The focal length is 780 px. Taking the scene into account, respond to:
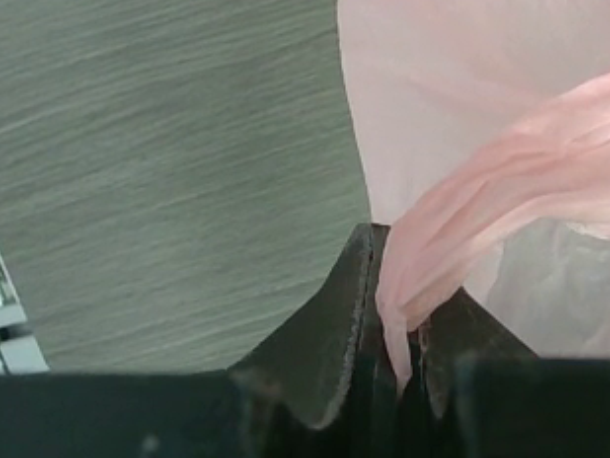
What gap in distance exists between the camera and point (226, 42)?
0.33m

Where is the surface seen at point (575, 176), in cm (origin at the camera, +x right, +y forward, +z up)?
(4.4, 12.1, 0.8)

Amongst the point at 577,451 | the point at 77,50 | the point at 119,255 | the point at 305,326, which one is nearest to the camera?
the point at 577,451

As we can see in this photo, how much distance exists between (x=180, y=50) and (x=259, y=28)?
3.7 cm

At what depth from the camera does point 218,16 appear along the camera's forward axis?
32.8 centimetres

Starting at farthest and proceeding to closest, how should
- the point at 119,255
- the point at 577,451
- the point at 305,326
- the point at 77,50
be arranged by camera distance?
the point at 119,255, the point at 77,50, the point at 305,326, the point at 577,451

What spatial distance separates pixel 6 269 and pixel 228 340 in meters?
0.11

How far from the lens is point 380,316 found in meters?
0.10

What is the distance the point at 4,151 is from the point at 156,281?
0.300 ft

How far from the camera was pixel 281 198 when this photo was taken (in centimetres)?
34.7

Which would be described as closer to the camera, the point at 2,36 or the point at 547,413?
the point at 547,413

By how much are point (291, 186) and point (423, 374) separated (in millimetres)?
265

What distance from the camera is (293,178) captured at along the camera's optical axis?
342 millimetres

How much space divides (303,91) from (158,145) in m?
0.07

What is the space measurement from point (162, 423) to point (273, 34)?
0.995 ft

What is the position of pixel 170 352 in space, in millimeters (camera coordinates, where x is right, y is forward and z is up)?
(-62, 385, -57)

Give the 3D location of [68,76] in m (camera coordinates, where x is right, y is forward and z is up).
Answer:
(-0.104, 0.354, 0.068)

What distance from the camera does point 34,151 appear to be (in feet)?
1.21

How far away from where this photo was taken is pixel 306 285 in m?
0.36

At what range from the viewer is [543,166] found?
121 millimetres

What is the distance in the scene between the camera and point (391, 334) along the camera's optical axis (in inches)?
3.67

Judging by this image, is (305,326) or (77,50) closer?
(305,326)

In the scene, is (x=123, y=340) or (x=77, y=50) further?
(x=123, y=340)
